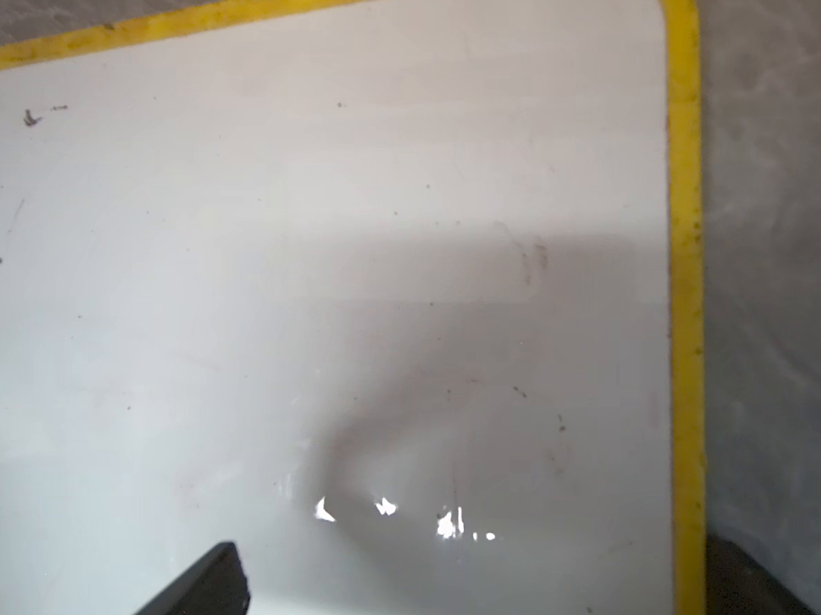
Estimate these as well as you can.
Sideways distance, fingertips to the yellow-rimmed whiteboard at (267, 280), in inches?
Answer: left by 2.0
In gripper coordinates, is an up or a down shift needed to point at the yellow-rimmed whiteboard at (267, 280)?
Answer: up
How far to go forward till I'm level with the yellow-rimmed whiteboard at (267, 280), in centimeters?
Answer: 4.0
